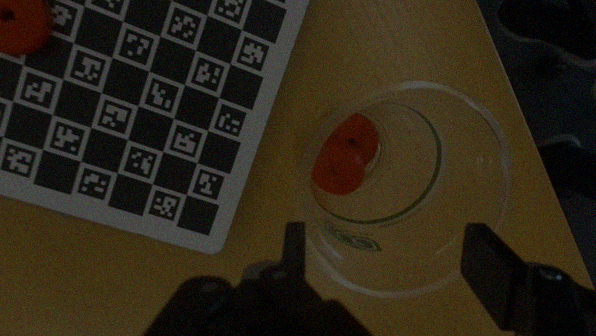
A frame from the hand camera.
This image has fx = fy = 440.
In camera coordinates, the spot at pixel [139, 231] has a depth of two hundred fifty-eight millimetres.
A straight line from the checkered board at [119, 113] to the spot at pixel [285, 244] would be one hundred fifty-two millimetres long.
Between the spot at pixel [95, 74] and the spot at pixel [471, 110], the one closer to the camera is the spot at pixel [471, 110].
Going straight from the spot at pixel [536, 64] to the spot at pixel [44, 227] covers one thousand four hundred fifty-five millimetres.
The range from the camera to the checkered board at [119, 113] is two hundred forty-seven millimetres.
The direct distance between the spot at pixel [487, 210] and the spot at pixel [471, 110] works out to forty-seven millimetres.
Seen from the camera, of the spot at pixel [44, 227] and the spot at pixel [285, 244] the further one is the spot at pixel [44, 227].
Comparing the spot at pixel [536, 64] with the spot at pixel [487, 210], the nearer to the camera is the spot at pixel [487, 210].
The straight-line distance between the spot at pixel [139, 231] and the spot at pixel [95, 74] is ninety-one millimetres.
